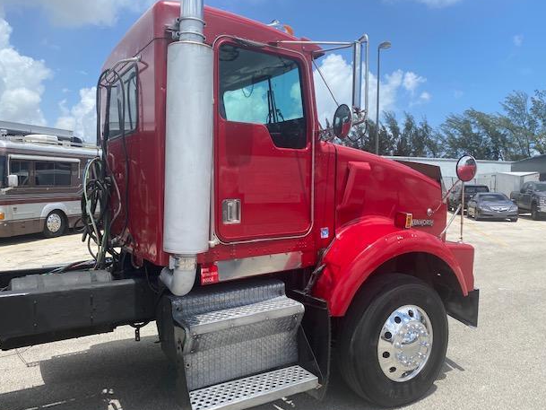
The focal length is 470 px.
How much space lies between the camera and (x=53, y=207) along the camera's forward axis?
13789 mm

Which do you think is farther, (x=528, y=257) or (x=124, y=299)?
(x=528, y=257)

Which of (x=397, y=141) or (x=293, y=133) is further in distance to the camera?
(x=397, y=141)

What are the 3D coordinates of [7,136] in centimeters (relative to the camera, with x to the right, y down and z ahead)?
(-733, -188, 1299)

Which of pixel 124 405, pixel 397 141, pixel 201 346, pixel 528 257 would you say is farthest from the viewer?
pixel 397 141

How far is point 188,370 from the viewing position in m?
2.94

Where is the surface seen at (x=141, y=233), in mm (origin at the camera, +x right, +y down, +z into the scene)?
(-889, 194, 3180)

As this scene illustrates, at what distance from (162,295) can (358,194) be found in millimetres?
1674

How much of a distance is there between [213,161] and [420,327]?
6.60ft

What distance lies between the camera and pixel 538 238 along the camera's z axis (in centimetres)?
1436

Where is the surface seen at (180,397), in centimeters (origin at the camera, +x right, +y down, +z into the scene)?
(-56, 117, 287)

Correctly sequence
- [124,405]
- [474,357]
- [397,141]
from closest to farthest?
[124,405] → [474,357] → [397,141]

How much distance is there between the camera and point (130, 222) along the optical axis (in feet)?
11.2

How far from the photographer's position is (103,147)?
12.5 feet

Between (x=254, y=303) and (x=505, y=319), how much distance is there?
3990 mm

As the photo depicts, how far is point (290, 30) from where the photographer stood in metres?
3.51

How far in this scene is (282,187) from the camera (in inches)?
129

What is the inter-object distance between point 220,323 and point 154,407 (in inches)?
46.5

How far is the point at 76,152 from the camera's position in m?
14.2

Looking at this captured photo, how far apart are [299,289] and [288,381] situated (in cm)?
76

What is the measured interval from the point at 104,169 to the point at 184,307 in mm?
1429

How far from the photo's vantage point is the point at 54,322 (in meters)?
2.76
